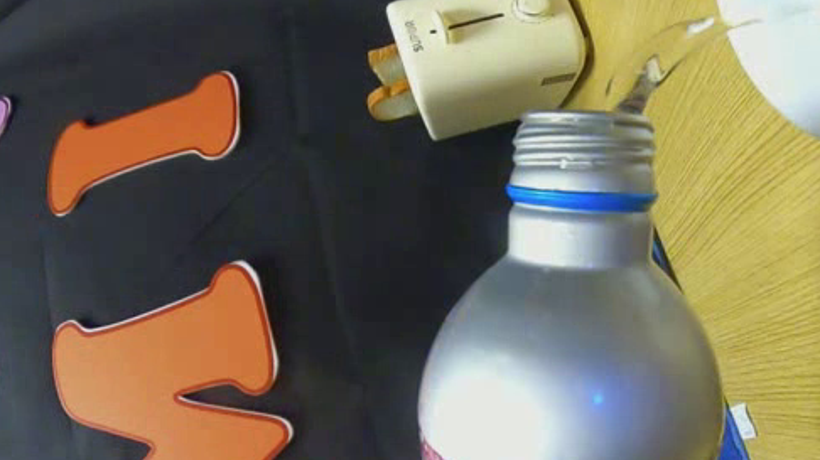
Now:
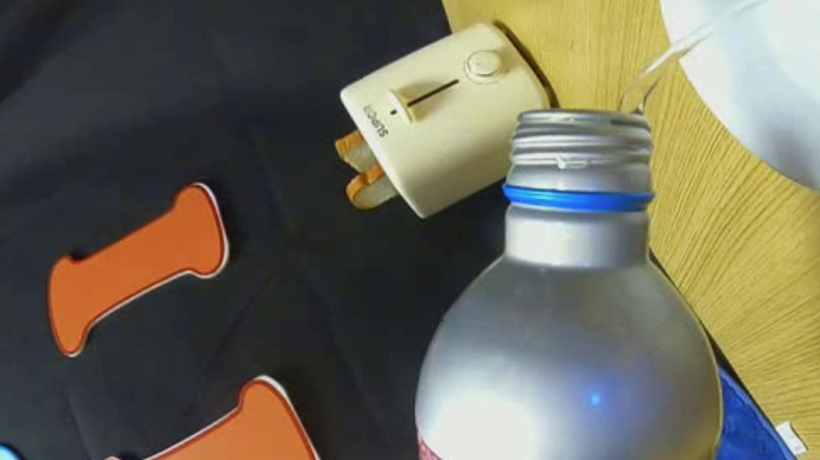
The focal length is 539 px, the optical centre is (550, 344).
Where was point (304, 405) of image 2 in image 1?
[273, 294]
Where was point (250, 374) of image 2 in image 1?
[228, 258]
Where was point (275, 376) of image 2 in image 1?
[252, 263]
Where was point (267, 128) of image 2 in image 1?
[305, 31]
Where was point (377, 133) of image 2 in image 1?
[412, 48]
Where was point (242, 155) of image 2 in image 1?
[274, 52]
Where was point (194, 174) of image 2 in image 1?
[224, 62]
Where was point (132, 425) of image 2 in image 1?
[100, 290]
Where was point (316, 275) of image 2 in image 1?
[317, 177]
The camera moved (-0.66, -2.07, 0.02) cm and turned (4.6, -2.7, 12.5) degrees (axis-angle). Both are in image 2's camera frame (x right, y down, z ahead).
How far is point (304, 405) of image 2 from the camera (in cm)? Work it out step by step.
In image 1: (273, 294)
Lens distortion: too large to triangulate
Depth by eye ≈ 53.0 cm
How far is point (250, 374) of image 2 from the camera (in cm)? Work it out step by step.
In image 1: (228, 258)
Lens distortion: too large to triangulate
Depth by eye ≈ 53.0 cm
